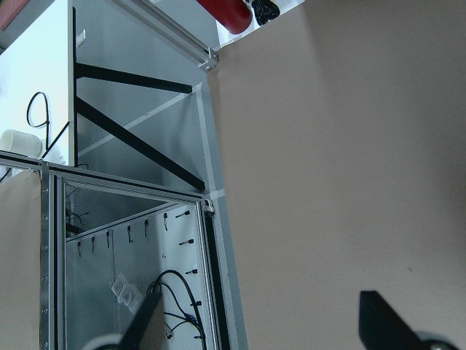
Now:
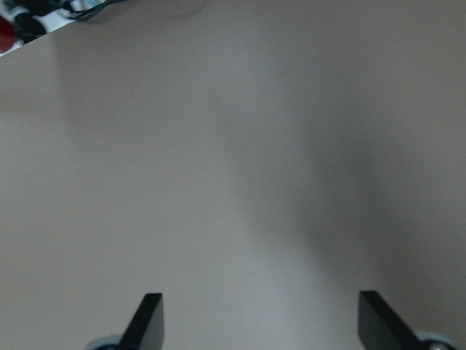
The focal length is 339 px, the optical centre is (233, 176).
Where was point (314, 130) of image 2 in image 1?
out of view
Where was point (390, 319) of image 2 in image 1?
on the gripper
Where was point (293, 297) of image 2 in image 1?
[450, 311]
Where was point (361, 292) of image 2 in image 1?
on the gripper
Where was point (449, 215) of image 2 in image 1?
out of view
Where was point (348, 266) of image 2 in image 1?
out of view
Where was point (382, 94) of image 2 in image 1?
out of view
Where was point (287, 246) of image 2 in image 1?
[443, 260]
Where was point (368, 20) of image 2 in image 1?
out of view
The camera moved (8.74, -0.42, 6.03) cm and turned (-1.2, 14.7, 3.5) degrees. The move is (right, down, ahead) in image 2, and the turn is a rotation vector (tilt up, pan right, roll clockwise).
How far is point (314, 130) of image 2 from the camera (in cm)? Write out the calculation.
Match in image 1: out of view, so can't triangulate
Depth ~ 44.2 cm
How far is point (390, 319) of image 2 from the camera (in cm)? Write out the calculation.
Match in image 1: it moves with the camera, so can't triangulate
Depth ~ 11.7 cm
